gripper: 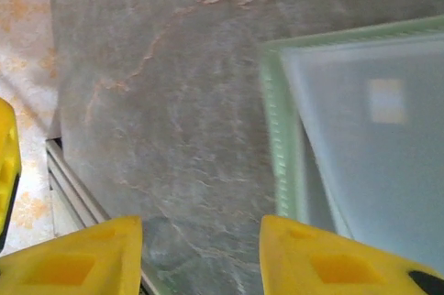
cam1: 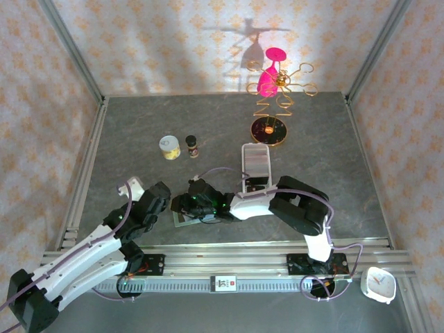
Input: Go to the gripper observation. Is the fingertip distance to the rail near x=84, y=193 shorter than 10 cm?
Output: No.
